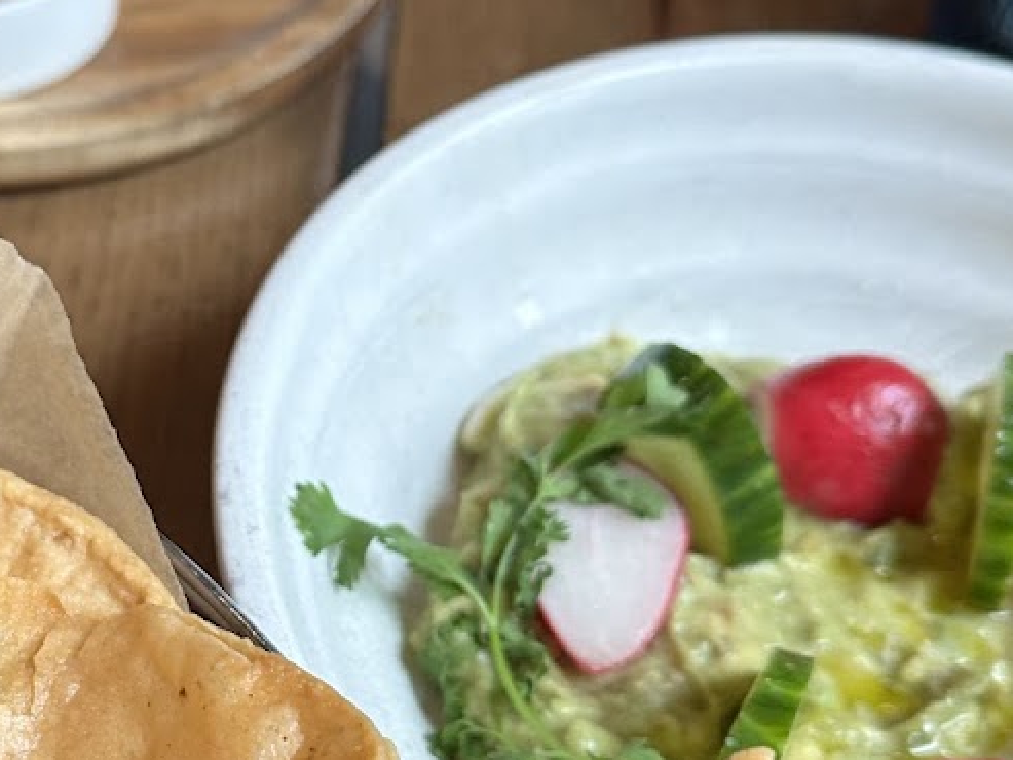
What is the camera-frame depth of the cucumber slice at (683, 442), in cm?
35.4
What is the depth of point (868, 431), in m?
0.368
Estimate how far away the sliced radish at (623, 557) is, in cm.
34.3
